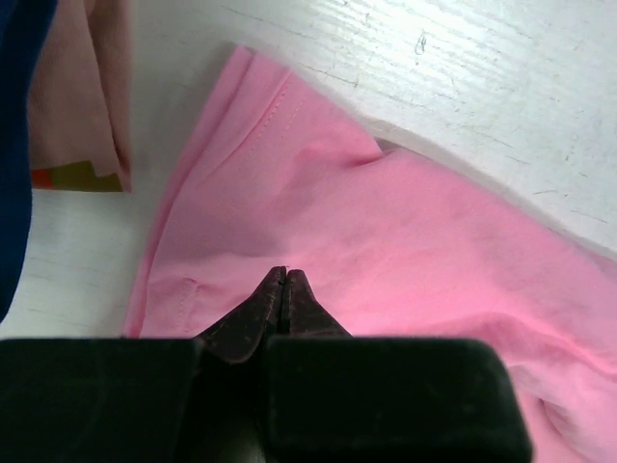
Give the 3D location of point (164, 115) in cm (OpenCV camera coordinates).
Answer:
(-5.0, -4.4, 13.8)

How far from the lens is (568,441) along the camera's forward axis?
22.8 centimetres

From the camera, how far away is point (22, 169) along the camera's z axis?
102 millimetres

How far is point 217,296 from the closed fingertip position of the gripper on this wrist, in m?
0.034

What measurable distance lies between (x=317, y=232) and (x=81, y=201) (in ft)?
0.318

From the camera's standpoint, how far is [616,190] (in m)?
0.169

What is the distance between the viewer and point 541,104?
0.147 m

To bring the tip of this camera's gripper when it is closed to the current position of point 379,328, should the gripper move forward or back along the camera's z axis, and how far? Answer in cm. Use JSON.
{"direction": "forward", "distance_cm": 3.3}

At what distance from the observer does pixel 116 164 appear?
0.432ft

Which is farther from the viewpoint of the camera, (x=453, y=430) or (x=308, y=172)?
(x=308, y=172)

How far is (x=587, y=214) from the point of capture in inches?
6.86

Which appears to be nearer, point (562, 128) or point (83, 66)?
point (83, 66)

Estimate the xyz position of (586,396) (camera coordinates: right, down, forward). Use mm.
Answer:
(143, 81, 187)

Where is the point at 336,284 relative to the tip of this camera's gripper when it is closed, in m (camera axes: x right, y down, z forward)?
(0.020, 0.004, 0.010)

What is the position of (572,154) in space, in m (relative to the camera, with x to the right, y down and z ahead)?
(0.115, -0.034, 0.158)

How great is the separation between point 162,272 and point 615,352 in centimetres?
21.4

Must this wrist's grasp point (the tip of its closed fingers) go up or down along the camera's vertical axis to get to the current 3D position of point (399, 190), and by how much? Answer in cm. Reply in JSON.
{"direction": "up", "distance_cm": 3.3}

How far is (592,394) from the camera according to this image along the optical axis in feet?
0.615

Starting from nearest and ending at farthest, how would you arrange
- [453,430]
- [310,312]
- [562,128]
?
[453,430], [310,312], [562,128]

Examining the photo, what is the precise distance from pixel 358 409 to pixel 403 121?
5.26 inches

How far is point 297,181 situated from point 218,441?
0.308 ft

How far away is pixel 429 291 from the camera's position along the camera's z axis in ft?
0.536

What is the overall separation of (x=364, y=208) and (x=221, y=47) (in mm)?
75

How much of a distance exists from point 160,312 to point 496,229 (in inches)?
5.80

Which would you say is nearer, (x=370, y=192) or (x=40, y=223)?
(x=370, y=192)

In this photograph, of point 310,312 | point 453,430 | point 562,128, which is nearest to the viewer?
point 453,430

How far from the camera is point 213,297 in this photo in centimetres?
16.3
